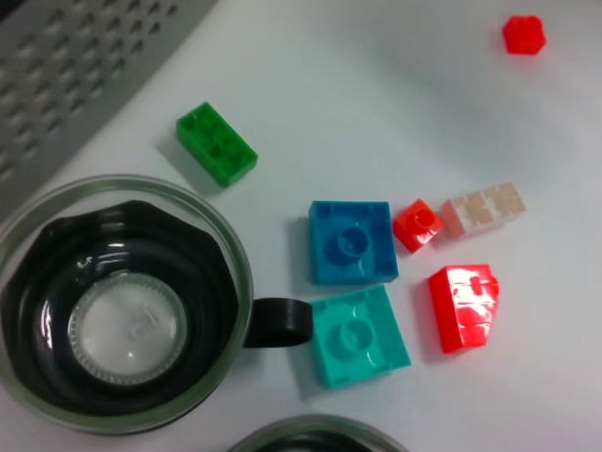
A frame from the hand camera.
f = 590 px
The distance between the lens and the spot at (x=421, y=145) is 26.8 centimetres.
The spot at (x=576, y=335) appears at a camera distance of 24.8 centimetres.
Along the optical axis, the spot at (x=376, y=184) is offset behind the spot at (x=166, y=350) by 5.0 centimetres.
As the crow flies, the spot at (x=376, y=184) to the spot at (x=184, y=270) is 9.4 centimetres.
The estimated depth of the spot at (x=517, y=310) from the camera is 24.7 centimetres.
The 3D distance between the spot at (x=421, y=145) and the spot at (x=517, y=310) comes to 8.2 centimetres.
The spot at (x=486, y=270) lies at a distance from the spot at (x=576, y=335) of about 4.8 centimetres.
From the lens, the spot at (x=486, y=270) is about 24.0 centimetres away.
